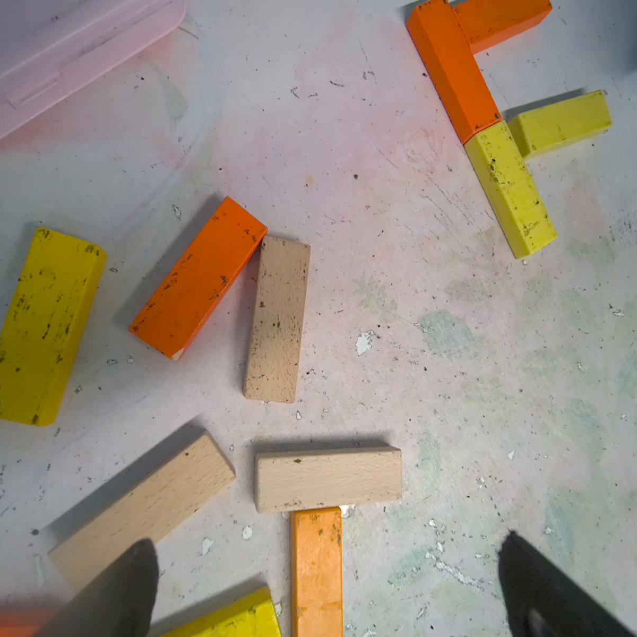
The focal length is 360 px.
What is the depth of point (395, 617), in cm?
23.1
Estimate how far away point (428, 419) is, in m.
0.243
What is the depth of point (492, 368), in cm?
25.9
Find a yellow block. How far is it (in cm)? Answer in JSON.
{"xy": [50, 303], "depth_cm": 17.7}
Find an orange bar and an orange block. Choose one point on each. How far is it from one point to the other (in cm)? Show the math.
Orange bar: at (316, 542), depth ≈ 20.7 cm
Orange block: at (171, 319), depth ≈ 19.1 cm
Gap across the image ≈ 14.2 cm
Depth gap = 20.7 − 19.1 = 1.6 cm
Distance = √(gap across the image² + depth gap²) = √(14.2² + 1.6²) = 14.3 cm
